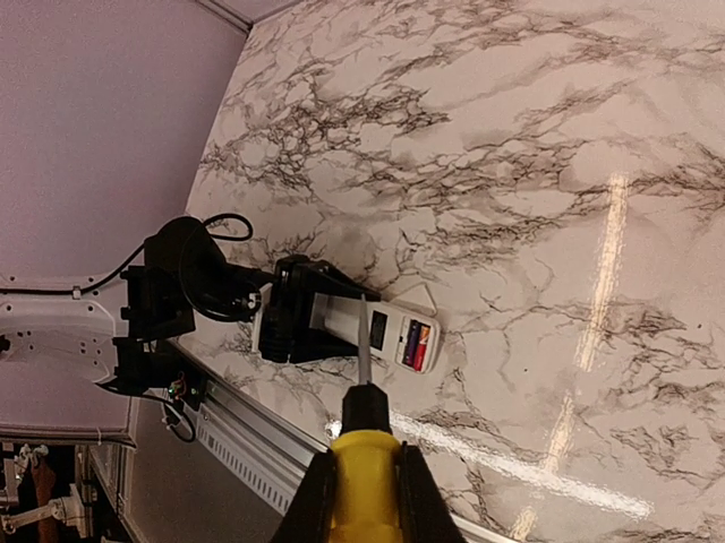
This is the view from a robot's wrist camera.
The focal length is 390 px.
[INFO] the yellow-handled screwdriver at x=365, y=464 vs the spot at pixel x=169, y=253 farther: the spot at pixel x=169, y=253
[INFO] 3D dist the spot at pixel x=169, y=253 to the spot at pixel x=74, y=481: 1.331 m
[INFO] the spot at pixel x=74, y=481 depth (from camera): 1.011 m
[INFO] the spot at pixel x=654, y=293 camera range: 0.245 m
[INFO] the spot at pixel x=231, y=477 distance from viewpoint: 0.501 m
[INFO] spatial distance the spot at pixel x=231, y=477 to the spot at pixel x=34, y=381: 0.485 m
